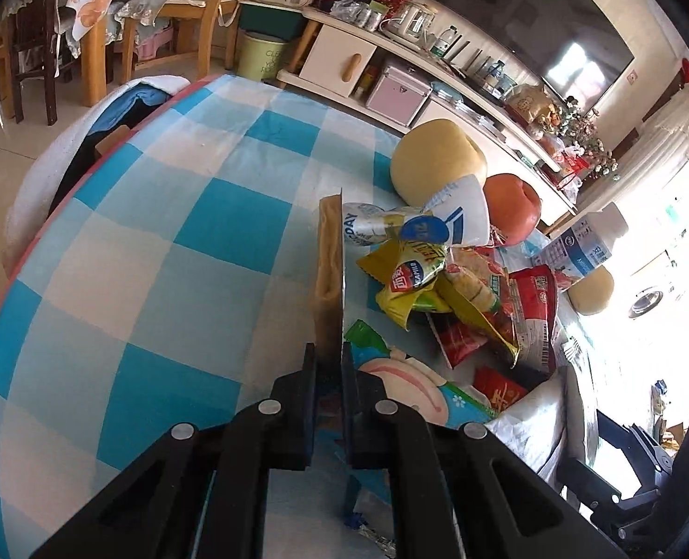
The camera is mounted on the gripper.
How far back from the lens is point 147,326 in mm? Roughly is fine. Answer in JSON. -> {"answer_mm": 104}
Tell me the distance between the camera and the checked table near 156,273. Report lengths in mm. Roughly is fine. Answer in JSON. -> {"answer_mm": 117}
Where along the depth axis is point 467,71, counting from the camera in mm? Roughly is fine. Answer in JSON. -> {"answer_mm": 1083}
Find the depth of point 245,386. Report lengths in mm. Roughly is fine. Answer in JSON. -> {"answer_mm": 113}
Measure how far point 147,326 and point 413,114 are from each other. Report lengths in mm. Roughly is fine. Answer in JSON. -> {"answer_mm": 1289}
